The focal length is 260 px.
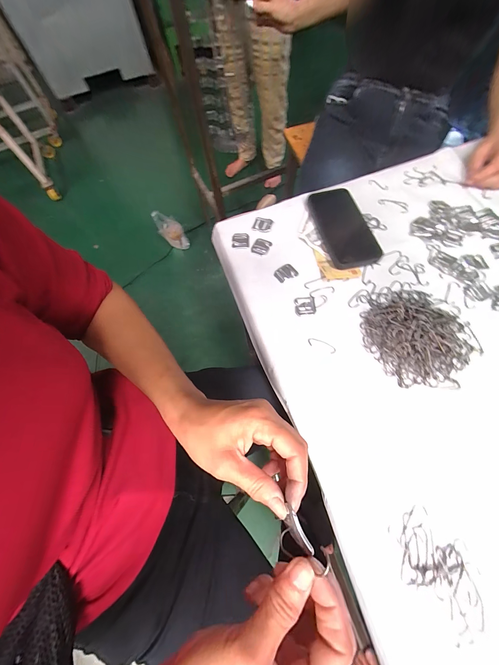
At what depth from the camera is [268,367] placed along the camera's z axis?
14.88 inches

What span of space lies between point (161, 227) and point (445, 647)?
5.168 ft

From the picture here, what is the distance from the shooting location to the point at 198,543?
0.328m

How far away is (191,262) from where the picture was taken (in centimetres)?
146.3

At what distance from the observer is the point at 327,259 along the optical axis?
432mm

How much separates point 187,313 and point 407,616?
1214mm

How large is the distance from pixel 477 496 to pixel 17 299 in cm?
48.7

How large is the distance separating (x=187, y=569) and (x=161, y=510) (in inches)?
4.21

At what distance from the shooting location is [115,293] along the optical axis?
298 millimetres

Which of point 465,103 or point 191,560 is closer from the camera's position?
point 191,560

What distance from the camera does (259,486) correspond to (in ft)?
0.622

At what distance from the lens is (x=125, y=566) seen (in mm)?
256

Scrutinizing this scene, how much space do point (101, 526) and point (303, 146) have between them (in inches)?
44.10

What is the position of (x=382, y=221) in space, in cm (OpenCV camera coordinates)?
(24.0, -20.2, 46.2)

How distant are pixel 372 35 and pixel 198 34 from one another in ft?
3.011

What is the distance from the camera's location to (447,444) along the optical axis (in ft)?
1.043

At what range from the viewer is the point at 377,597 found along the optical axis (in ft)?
0.867

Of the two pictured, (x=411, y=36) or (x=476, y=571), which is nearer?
(x=476, y=571)

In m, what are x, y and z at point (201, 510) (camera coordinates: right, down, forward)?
(-0.064, 0.240, 0.344)

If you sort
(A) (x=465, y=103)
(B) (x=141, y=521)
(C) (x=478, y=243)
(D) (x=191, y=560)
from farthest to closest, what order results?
(A) (x=465, y=103) > (C) (x=478, y=243) > (D) (x=191, y=560) > (B) (x=141, y=521)

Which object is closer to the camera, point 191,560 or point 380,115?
point 191,560

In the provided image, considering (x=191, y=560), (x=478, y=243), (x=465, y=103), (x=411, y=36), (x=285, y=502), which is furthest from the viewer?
(x=465, y=103)

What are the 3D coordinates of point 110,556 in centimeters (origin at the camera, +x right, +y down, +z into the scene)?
(-13.6, 21.9, 25.0)
